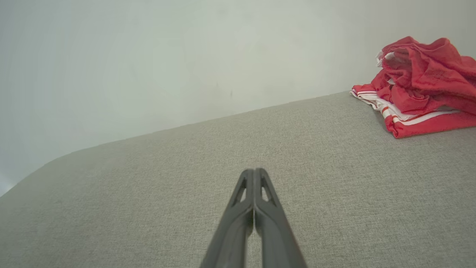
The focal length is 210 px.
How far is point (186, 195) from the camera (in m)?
0.259
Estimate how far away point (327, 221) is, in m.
0.190
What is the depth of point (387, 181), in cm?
20.9
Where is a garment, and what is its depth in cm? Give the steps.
Pixel: (441, 94)
Endpoints: (436, 40), (445, 130)
Apparent size = √((445 − 436)² + (130 − 40)²) = 90 px
Actual size ≈ 10.8 cm
Depth = focal length × actual size / apparent size = 210 × 10.8 / 90 = 25.2 cm
